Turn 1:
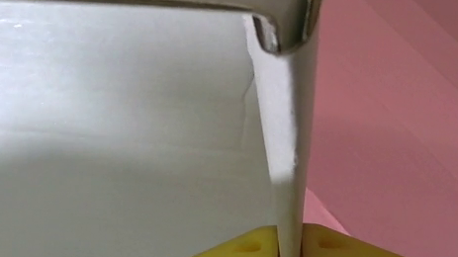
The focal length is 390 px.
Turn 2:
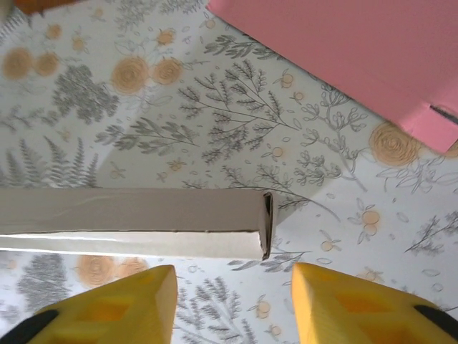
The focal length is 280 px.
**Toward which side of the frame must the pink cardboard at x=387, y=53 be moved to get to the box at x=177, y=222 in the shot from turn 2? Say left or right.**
left

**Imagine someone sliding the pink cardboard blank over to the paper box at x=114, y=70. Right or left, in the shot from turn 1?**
left

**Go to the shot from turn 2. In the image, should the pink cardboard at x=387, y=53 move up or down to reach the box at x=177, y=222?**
down

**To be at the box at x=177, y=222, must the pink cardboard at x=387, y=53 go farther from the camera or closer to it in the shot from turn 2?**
closer

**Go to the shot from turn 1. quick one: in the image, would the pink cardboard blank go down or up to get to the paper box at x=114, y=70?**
up

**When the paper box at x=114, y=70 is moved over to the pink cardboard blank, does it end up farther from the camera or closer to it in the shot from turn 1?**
farther

